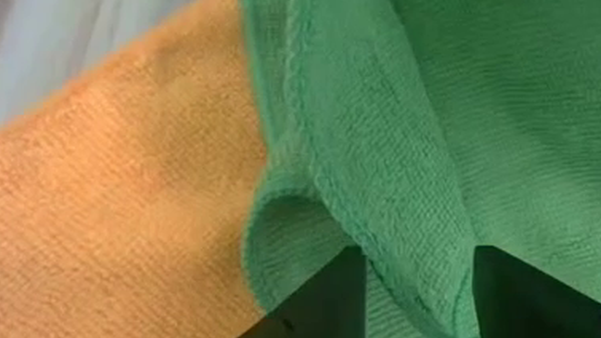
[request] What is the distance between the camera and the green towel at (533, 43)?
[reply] 13.4 cm
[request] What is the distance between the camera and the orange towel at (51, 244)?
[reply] 11.9 cm
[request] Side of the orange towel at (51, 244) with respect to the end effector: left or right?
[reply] left
